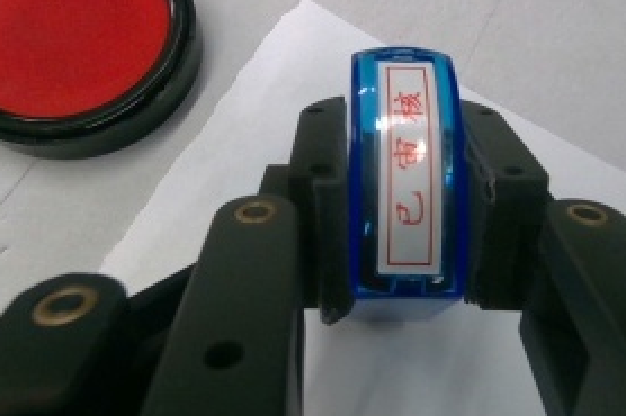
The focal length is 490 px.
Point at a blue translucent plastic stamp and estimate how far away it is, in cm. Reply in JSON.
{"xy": [406, 138], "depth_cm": 7.8}
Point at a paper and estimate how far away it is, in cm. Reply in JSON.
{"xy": [424, 392], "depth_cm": 12.0}
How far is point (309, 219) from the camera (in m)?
0.077
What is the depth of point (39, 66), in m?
0.127
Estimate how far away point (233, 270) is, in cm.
6.3
